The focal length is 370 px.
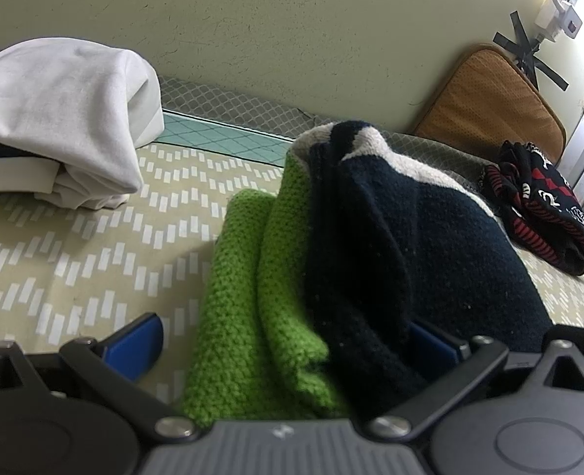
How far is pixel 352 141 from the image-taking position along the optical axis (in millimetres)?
150

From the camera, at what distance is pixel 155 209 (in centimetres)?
21.1

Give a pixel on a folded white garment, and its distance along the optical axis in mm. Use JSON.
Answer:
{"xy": [38, 121], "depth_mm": 147}

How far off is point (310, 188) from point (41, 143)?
0.130 metres

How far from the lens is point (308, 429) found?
0.203ft

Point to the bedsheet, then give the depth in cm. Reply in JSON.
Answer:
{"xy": [4, 269], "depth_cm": 13.3}

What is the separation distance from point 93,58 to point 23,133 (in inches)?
2.90

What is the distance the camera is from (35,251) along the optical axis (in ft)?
0.488

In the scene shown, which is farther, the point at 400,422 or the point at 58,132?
the point at 58,132

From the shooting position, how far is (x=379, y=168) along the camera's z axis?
0.461 feet

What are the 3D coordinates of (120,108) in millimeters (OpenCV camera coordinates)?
(-85, -64, 162)

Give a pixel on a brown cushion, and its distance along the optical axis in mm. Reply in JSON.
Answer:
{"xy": [490, 97], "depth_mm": 467}

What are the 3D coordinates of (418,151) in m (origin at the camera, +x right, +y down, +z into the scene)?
(0.179, -0.120, 0.491)

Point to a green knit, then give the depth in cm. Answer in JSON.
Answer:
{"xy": [244, 298], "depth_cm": 12.9}

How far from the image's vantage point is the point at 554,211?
39.0cm

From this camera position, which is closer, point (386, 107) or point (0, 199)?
point (0, 199)

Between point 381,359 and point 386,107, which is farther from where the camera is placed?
point 386,107

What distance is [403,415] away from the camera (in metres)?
0.066

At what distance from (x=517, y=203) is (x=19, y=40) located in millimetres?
655

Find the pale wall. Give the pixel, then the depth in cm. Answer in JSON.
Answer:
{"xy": [274, 18], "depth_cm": 37.0}

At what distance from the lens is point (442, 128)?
48.5 centimetres

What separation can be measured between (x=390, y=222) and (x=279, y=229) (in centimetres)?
4.3
